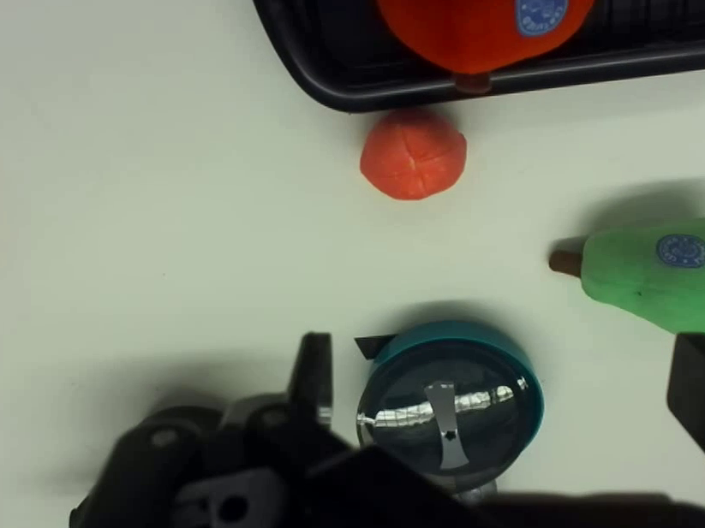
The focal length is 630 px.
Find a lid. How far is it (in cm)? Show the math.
Location: (448, 409)
Opposite edges: (375, 365), (524, 446)
Size in pixels = √((524 − 375)² + (446 − 365)²) = 170 px
True size ≈ 10.9 cm
Distance from the camera = focal length × true size ÷ size in pixels = 630 × 10.9 ÷ 170 = 40.4 cm
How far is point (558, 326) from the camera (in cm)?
39.3
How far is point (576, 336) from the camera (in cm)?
39.6
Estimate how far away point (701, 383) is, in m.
0.143
